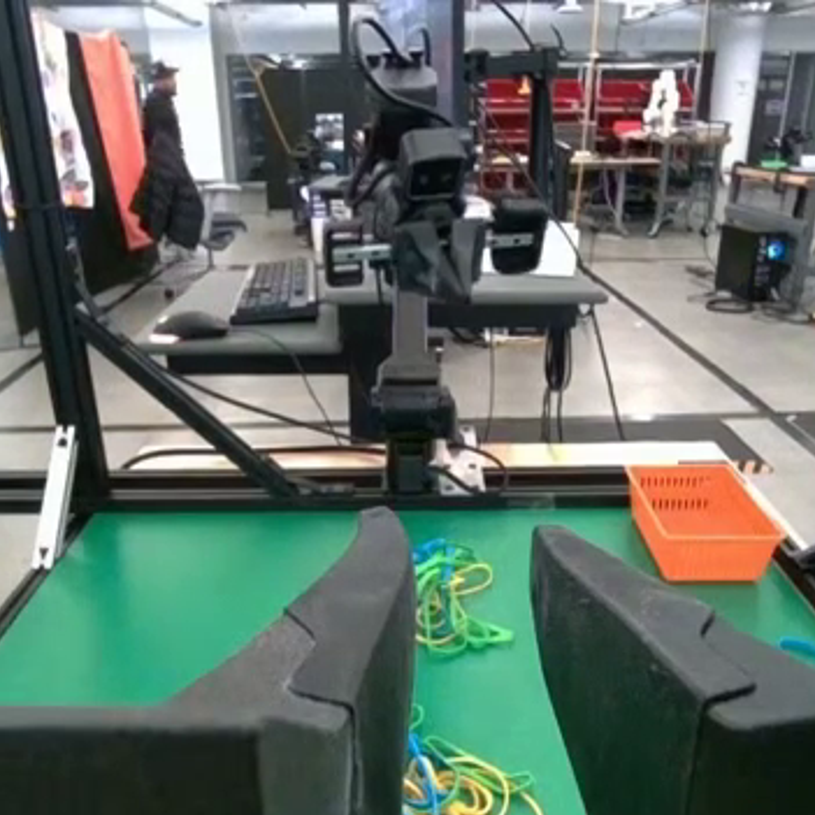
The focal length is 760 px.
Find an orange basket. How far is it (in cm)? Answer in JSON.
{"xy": [686, 502], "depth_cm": 81.5}
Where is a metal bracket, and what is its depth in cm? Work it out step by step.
Position in the image: (66, 444)
Opposite edges: (43, 569), (69, 427)
Apparent span = sqrt((69 - 43)**2 + (569 - 427)**2) = 144 px
Actual span ~ 14.7 cm
Depth = focal length * actual span / apparent span = 760 * 14.7 / 144 = 77.6 cm
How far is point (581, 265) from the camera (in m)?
1.346
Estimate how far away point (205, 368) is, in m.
1.189
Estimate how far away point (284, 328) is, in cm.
125.7
